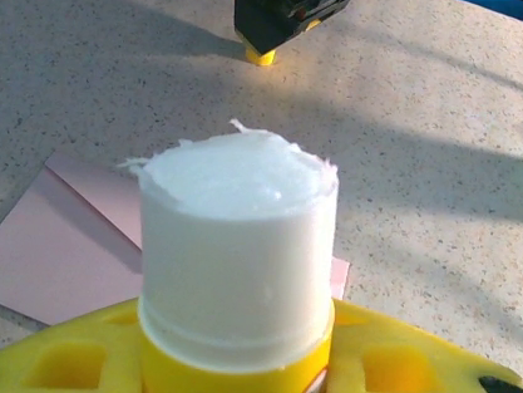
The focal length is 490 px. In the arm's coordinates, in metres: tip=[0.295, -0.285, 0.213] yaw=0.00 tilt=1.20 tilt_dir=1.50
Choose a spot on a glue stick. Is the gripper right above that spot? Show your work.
Glue stick: at (241, 206)
Where the gripper would land: (232, 323)
Offset right in the image ~ -0.007 m
Offset up in the image ~ -0.006 m (measured in the arm's xy plane; from this camera angle, the point appears above the landing spot)
Image right, in the arm's axes = (cos(yaw), sin(yaw)) = (cos(0.00), sin(0.00)) = (1.000, 0.000)
Image up, in the arm's axes = (-sin(yaw), cos(yaw)) = (0.000, 1.000)
Move = offset right * image right + offset up * image up = -0.007 * (1.000, 0.000) + (-0.006) * (0.000, 1.000) = (-0.007, -0.006) m
Target = tip + move = (0.295, -0.285) + (-0.007, -0.006) = (0.288, -0.291) m
Length of the move = sqrt((-0.007)**2 + (-0.006)**2) = 0.009 m
Lined up (within 0.02 m)? 0.009 < 0.02, so yes
